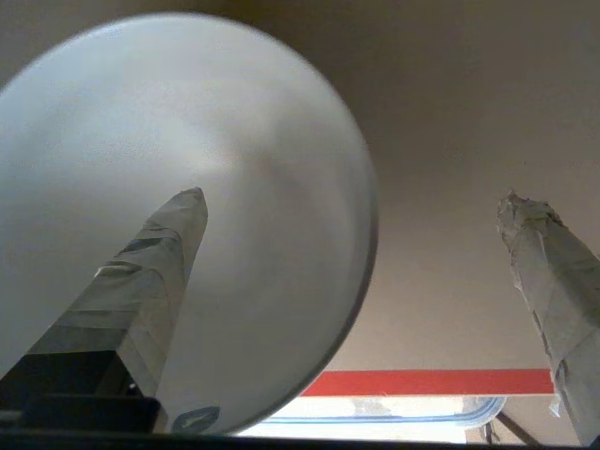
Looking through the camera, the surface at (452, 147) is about 17.2 cm away.
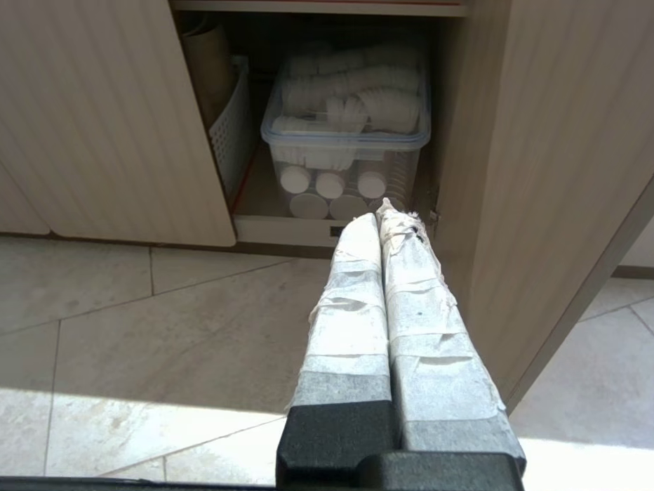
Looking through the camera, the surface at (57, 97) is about 74.3 cm away.
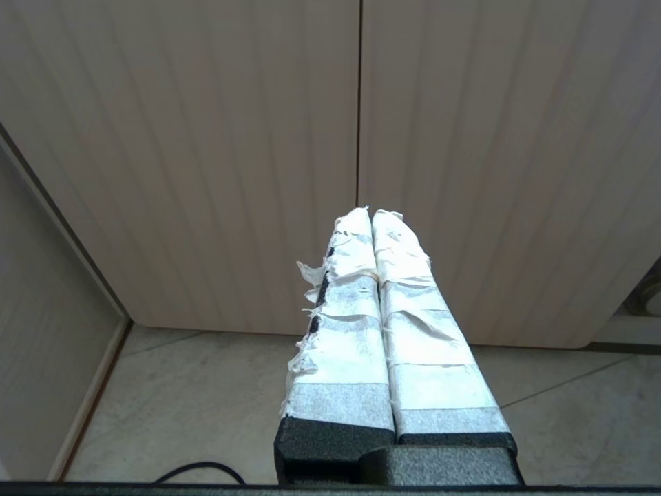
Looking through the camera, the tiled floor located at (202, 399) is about 84.0 cm away.
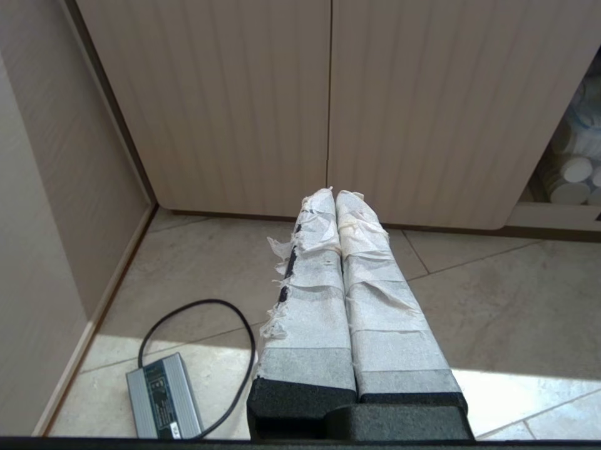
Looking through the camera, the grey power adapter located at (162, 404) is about 72.8 cm away.
